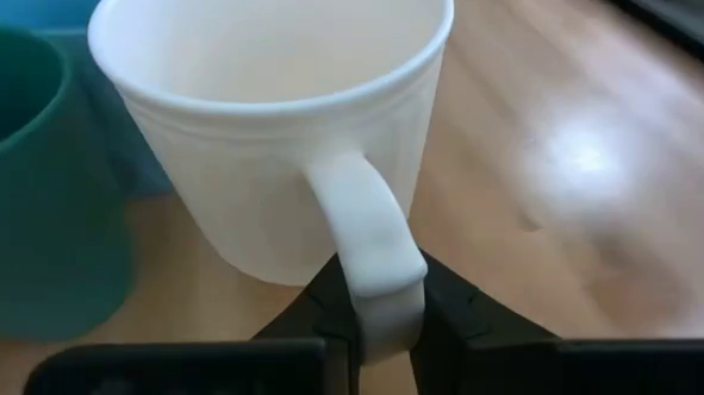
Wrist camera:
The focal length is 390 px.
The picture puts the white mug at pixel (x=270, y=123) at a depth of 7.4 centimeters.
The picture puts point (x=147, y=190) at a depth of 19.9 centimeters.
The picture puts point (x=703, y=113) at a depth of 31.9 centimeters.
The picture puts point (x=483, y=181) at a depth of 24.0 centimeters.
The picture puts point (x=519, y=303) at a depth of 18.8 centimeters.
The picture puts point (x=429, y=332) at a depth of 7.6 centimeters.
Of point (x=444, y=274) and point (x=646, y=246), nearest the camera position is point (x=444, y=274).
